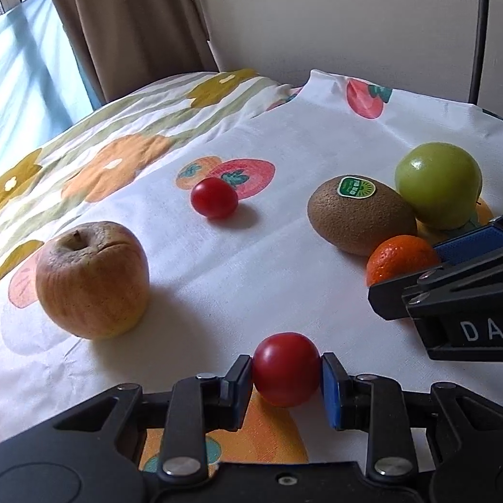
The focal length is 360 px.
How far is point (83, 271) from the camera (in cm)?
16.3
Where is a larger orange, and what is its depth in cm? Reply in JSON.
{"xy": [402, 255], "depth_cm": 16.5}
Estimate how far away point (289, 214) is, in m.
0.246
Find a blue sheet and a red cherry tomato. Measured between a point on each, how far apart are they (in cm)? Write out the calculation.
Blue sheet: pixel (9, 90), depth ≈ 94.7 cm
Red cherry tomato: pixel (287, 361), depth ≈ 13.9 cm
Difference in the image plane ≈ 136.7 cm
Depth difference = 94.7 − 13.9 = 80.8 cm
Total distance = √(difference in the image plane² + depth difference²) = √(136.7² + 80.8²) = 158.8 cm
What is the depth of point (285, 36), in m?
0.910
